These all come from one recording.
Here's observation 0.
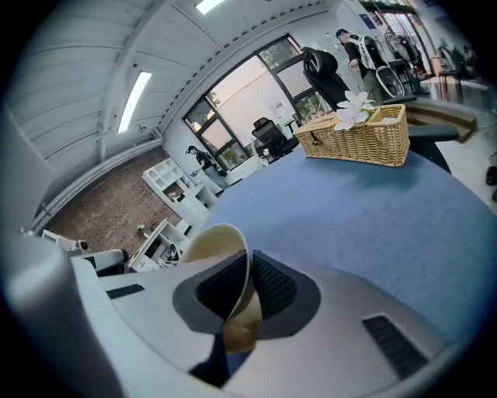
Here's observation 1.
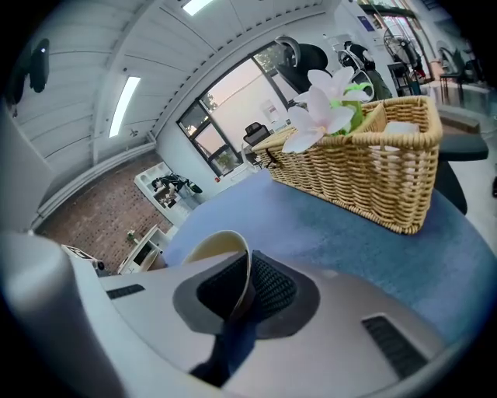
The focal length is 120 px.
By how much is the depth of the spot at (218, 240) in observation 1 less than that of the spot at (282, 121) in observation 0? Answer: 6.6ft
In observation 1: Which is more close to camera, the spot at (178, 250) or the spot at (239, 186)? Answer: the spot at (178, 250)
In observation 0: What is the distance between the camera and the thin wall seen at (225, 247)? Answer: about 0.5ft
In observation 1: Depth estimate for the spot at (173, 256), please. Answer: about 1.0ft
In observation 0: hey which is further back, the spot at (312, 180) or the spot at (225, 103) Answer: the spot at (225, 103)
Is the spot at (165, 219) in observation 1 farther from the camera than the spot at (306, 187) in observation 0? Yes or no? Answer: yes
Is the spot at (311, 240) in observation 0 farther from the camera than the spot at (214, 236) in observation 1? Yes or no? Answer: yes
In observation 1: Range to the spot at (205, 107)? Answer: about 8.4ft
